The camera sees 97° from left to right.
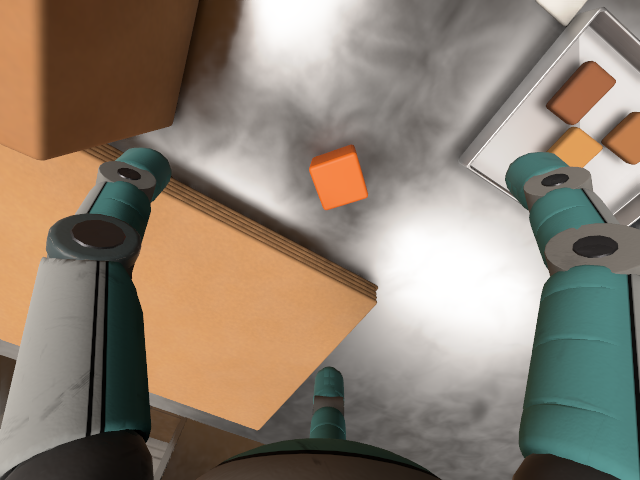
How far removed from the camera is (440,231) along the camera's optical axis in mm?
356

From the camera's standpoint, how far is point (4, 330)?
16.89 inches

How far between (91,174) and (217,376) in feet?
1.116

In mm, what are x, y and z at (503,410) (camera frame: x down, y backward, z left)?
(320, -531, -345)

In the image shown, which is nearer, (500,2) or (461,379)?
(500,2)

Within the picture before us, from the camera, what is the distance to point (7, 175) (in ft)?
1.000

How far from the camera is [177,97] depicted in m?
0.290

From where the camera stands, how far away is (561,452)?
1.95 inches

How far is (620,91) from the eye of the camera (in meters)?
0.271

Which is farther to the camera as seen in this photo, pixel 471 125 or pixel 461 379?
pixel 461 379

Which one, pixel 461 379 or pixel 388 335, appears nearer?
pixel 388 335

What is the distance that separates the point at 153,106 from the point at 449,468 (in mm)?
877

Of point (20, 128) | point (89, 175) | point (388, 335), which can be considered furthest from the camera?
point (388, 335)

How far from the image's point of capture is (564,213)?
0.297 feet

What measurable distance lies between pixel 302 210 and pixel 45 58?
244mm

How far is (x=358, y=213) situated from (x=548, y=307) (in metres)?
0.282

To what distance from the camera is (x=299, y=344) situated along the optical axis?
41.2 cm

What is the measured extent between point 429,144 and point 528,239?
0.602ft

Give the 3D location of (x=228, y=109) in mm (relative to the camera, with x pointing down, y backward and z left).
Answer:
(-138, -299, 97)

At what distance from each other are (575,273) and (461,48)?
0.275 m

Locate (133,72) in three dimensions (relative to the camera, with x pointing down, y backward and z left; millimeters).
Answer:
(-126, -212, 140)

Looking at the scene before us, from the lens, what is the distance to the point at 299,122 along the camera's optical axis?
30.1cm

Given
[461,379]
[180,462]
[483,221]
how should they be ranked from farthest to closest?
[180,462] > [461,379] > [483,221]
